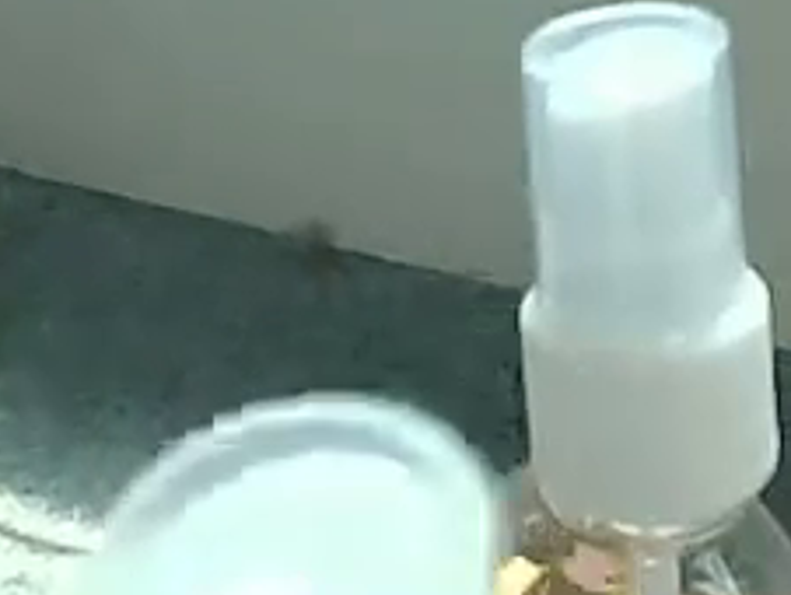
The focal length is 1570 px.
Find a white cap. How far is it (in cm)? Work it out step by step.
Location: (645, 316)
Endpoints: (622, 4), (661, 531)
Apparent size = sqrt((661 - 622)^2 + (531 - 4)^2) = 528 px
True size ≈ 4.6 cm
Depth = focal length * true size / apparent size = 1570 * 4.6 / 528 = 13.7 cm
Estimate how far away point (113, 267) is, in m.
0.393
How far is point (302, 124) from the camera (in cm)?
39.6
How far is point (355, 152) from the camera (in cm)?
39.4
